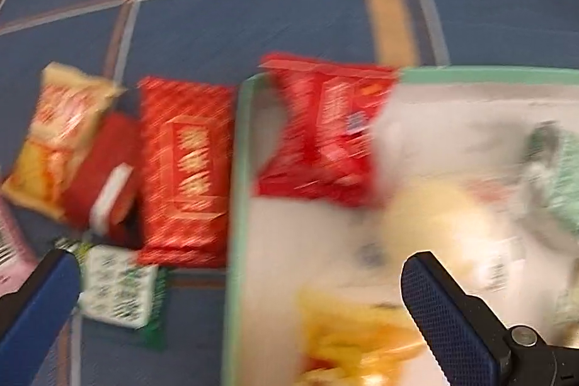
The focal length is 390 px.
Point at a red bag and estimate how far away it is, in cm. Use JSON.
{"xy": [322, 129], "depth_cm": 18.3}
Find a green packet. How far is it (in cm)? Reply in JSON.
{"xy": [568, 180], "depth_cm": 15.8}
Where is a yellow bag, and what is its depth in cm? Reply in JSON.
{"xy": [341, 381], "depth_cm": 12.7}
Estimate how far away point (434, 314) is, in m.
0.081
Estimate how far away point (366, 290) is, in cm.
18.6
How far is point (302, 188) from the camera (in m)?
0.206
